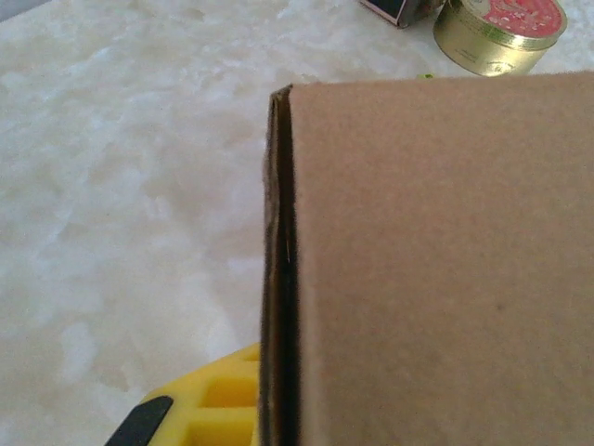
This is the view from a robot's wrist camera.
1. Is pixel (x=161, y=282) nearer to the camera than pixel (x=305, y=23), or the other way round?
Pixel (x=161, y=282)
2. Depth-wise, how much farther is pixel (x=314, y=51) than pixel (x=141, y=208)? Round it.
9 centimeters
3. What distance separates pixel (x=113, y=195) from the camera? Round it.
21 centimeters
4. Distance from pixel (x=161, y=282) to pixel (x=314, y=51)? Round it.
22 centimeters
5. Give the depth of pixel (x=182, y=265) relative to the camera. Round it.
19 centimeters
